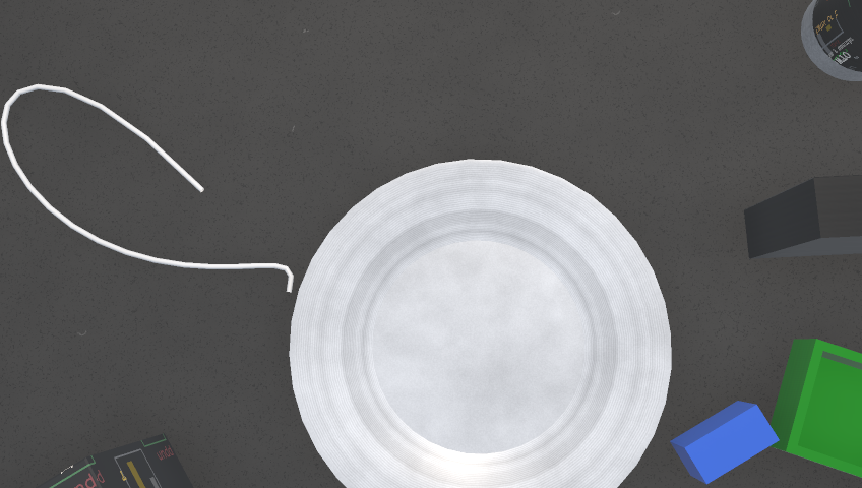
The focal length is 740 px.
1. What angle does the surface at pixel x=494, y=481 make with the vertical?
71°
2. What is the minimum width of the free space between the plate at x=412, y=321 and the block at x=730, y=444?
0.015 m
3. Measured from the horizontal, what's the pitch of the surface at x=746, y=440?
0°
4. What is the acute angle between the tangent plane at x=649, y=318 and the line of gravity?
75°
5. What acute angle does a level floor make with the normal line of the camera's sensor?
82°
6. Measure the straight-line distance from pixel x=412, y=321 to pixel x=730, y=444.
0.187 m
